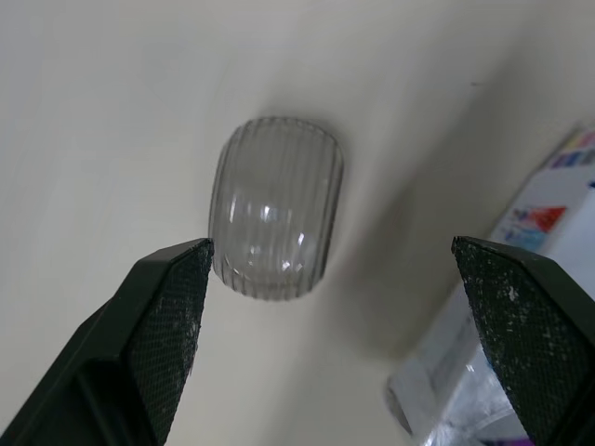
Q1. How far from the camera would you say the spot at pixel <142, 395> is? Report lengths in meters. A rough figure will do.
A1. 0.06m

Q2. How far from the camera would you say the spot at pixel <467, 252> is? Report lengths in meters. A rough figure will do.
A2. 0.10m

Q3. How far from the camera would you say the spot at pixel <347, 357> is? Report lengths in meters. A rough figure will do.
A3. 0.14m

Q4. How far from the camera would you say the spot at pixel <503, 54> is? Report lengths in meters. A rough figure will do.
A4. 0.13m

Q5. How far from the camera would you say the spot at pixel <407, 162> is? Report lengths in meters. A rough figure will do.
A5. 0.14m

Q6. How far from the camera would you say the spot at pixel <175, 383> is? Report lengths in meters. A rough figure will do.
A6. 0.07m

